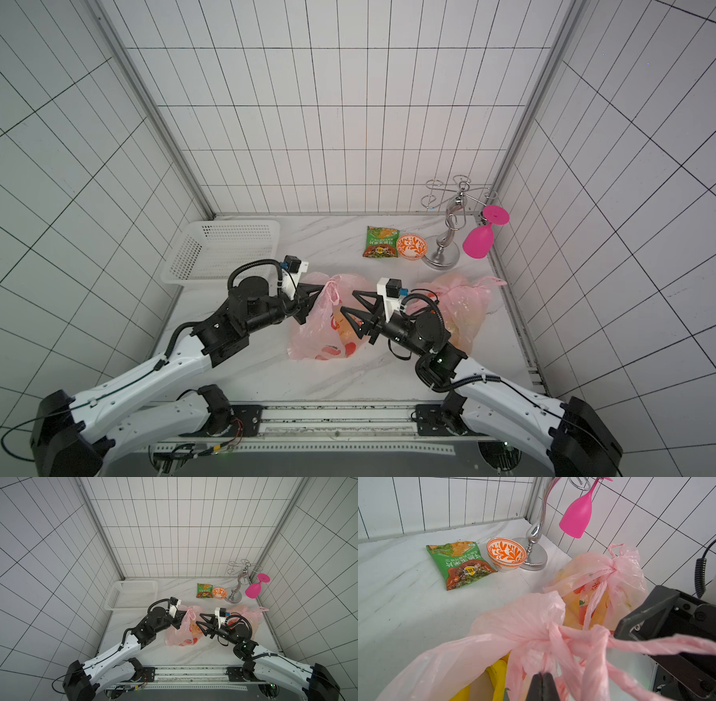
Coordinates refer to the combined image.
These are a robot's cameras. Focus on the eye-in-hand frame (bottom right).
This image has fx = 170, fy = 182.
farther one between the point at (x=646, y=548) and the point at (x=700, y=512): point at (x=646, y=548)
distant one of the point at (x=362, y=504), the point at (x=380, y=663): point at (x=362, y=504)
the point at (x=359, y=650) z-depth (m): 0.27
